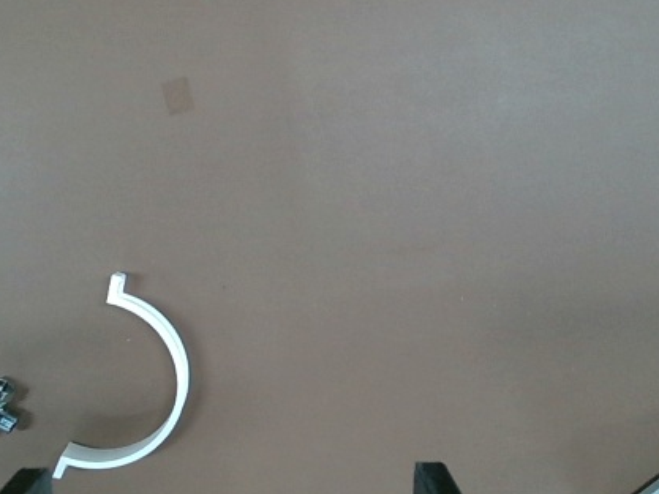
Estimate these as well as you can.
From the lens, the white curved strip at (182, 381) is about 53.7cm away.
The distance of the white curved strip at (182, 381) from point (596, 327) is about 38.3cm.
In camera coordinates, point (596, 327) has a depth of 58.7cm.
